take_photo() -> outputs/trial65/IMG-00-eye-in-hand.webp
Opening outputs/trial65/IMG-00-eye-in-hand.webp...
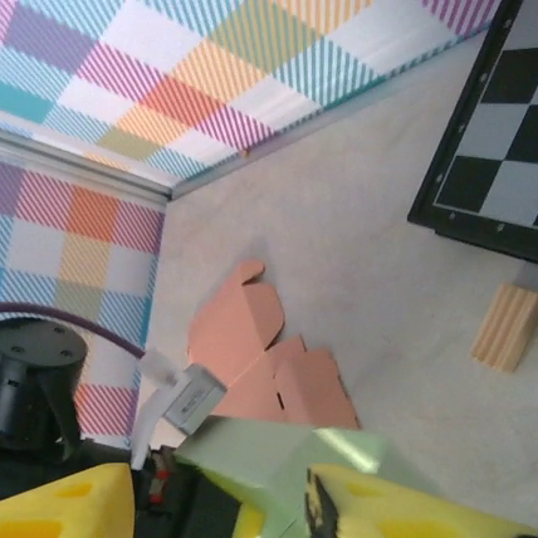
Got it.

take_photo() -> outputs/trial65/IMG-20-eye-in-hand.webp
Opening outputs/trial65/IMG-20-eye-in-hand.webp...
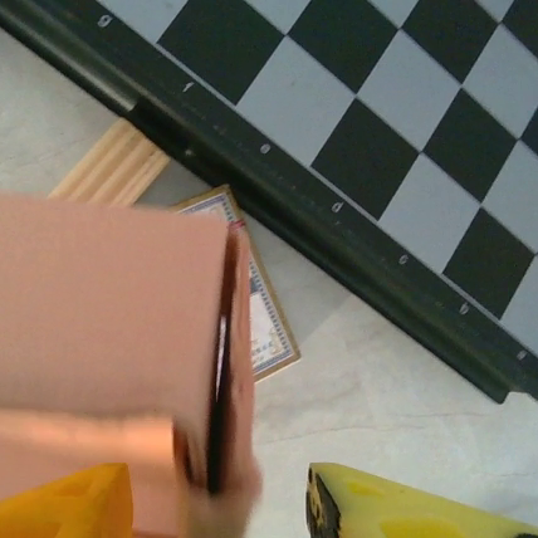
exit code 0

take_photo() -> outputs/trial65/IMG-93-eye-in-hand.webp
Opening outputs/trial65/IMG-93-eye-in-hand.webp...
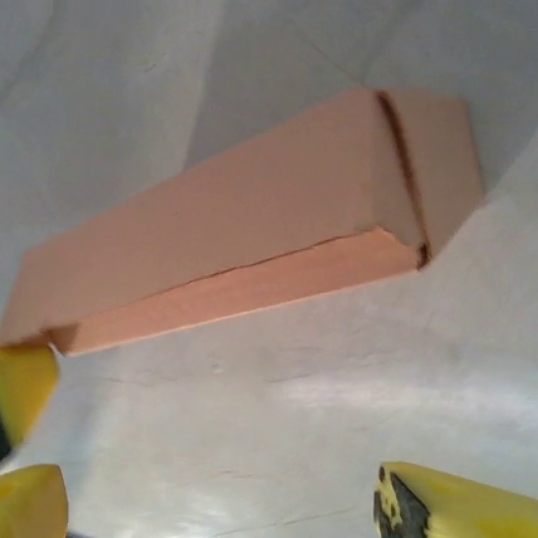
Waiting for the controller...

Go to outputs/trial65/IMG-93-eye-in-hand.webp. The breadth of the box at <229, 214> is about 4.4cm.
